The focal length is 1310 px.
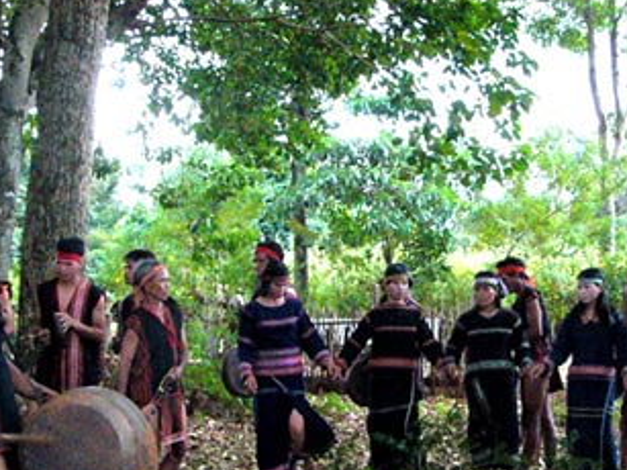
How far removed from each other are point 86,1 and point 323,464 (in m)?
4.74

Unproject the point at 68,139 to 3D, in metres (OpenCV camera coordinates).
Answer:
(-2.19, -0.85, 12.07)

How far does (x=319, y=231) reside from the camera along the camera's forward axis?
2860 centimetres

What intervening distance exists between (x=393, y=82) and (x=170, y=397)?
6.42m

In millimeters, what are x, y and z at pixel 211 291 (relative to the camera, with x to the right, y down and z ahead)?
(-1891, 1051, 24743)

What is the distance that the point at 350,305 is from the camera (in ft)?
97.4

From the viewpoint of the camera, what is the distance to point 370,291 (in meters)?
29.5

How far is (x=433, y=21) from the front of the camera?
13.7 metres

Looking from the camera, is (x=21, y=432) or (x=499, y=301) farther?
(x=499, y=301)

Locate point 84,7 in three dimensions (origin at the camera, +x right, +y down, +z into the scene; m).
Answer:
(-2.06, -2.06, 12.13)

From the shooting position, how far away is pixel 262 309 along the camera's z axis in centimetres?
1073

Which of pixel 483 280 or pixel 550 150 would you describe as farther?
pixel 550 150

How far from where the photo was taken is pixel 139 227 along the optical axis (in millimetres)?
37807

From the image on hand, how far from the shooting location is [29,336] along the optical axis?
11878 mm

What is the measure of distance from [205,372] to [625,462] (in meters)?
7.75

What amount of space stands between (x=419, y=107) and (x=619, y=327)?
4525mm

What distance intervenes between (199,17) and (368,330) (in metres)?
7.87

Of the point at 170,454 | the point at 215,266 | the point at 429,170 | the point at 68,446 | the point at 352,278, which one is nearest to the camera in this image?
the point at 68,446

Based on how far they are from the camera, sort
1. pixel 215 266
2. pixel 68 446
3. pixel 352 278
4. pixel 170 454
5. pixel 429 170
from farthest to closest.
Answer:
pixel 352 278 > pixel 215 266 > pixel 429 170 > pixel 170 454 > pixel 68 446

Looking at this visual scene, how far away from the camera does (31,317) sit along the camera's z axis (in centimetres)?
1218

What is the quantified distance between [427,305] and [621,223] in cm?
797

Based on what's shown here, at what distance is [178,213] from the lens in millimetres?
31402

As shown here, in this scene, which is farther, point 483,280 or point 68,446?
point 483,280
